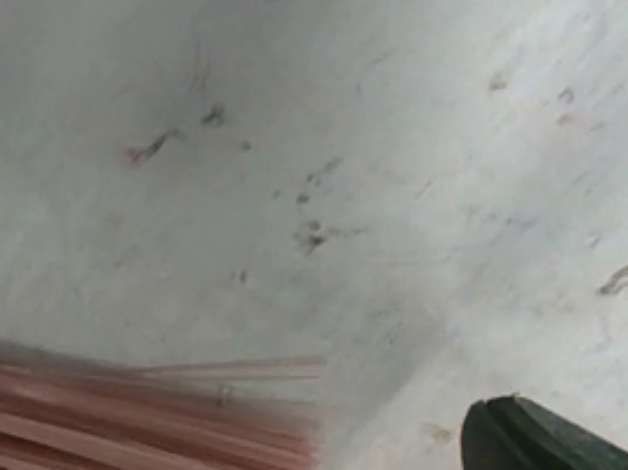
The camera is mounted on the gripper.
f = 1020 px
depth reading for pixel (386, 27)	13.5 cm
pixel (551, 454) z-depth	11.8 cm
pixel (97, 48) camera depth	12.6 cm
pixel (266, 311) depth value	15.7 cm
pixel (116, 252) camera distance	14.4 cm
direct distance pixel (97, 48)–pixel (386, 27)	3.7 cm
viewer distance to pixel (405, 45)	13.7 cm
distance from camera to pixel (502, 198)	15.6 cm
